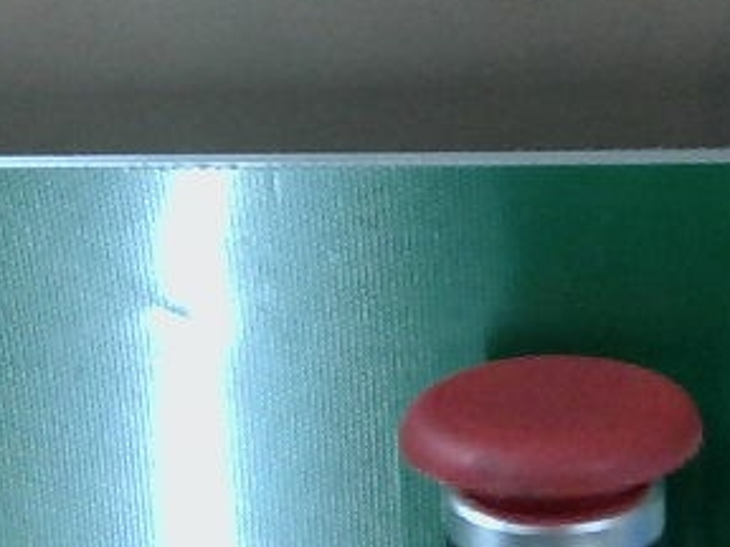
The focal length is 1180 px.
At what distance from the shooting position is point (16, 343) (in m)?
0.195

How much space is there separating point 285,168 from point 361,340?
28 mm

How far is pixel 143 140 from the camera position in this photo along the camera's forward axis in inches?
10.24

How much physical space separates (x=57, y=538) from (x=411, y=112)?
0.105 meters

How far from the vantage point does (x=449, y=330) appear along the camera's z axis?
0.175 metres

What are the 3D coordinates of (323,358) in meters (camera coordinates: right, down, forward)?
(-0.006, 0.013, 0.181)

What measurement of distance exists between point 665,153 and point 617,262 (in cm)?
1.7

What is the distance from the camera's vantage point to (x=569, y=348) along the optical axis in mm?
170

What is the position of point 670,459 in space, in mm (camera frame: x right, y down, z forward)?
(39, 24, 146)

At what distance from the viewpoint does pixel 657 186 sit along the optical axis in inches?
6.35

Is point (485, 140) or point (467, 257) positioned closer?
point (467, 257)

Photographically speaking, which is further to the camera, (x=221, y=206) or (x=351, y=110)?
(x=351, y=110)

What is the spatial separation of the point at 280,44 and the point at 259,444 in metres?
0.096

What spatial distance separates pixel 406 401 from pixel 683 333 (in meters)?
0.043

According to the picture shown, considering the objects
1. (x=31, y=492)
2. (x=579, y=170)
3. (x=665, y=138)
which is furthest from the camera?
(x=665, y=138)

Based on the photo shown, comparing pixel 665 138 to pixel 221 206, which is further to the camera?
pixel 665 138

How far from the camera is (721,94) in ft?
0.735

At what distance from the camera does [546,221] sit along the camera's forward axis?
16.8 centimetres

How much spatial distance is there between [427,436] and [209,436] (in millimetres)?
47

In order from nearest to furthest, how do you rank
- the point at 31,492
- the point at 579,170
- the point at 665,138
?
1. the point at 579,170
2. the point at 31,492
3. the point at 665,138

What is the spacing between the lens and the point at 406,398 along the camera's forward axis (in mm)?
179

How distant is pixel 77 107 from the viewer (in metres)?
0.263

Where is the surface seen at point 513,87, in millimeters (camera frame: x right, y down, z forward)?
(30, -37, 235)
